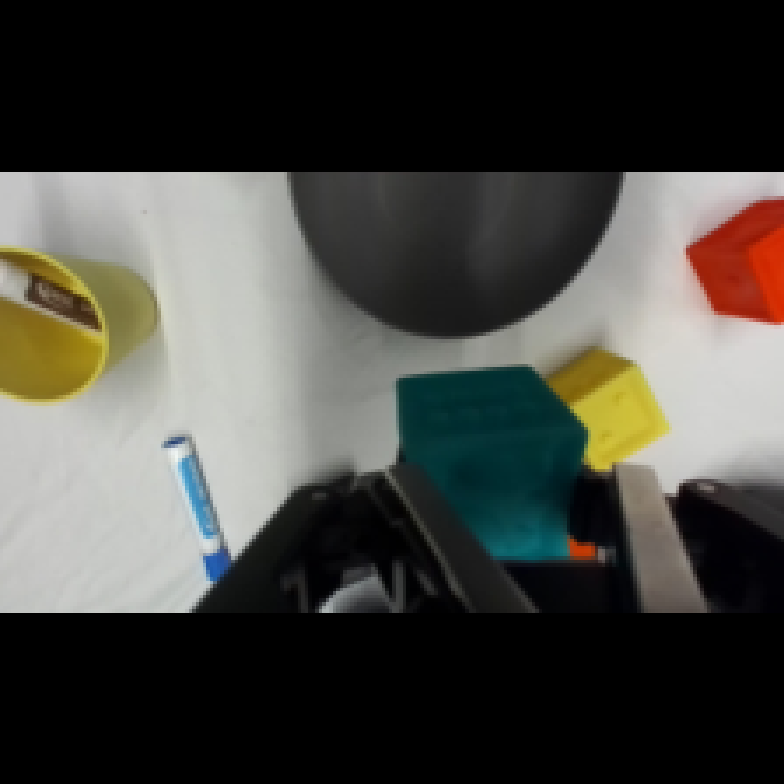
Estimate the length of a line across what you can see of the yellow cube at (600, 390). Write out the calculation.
Real span ~ 7.8 cm
Edge pixels: (582, 353), (632, 454)
Span in the image = sqrt((632 - 582)**2 + (454 - 353)**2) = 113 px
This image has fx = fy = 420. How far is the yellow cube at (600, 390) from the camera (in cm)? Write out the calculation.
Depth = focal length * real span / span in the image = 420 * 7.8 / 113 = 29.0 cm
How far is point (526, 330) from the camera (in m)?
0.312
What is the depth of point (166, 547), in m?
0.350
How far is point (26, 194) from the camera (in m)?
0.264
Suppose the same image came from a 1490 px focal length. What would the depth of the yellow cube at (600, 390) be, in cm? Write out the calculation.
Depth = focal length * real span / span in the image = 1490 * 7.8 / 113 = 102.8 cm
